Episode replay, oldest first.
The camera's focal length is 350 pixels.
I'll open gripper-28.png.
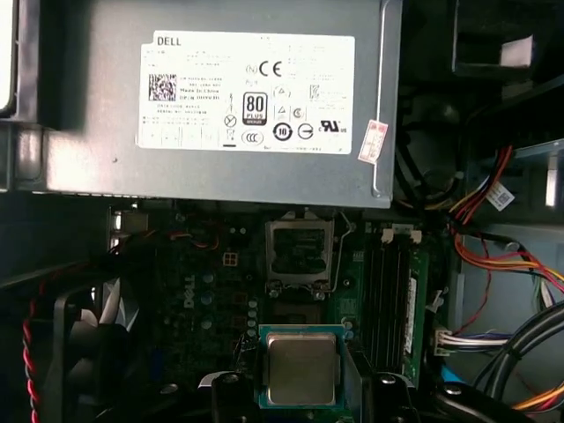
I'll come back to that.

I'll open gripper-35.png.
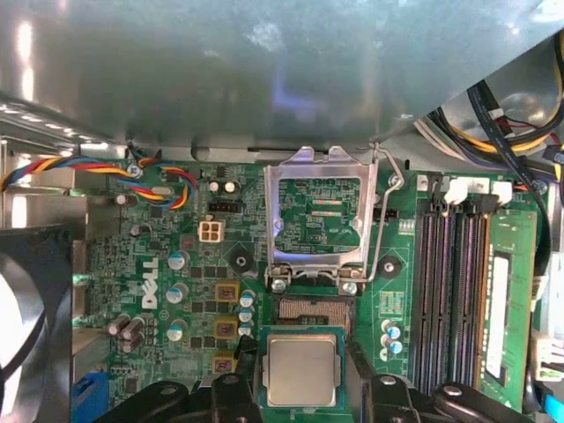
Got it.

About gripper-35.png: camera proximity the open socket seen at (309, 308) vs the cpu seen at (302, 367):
The cpu
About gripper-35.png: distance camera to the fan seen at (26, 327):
11.5 centimetres
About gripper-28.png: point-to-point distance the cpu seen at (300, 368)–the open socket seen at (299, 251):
12.8 centimetres
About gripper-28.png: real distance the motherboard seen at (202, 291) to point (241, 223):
6.1 centimetres
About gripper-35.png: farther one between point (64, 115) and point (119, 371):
Point (119, 371)
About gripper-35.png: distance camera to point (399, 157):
18.6 centimetres
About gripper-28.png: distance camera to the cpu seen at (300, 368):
14.9 centimetres
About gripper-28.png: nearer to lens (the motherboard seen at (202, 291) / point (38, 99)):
Point (38, 99)
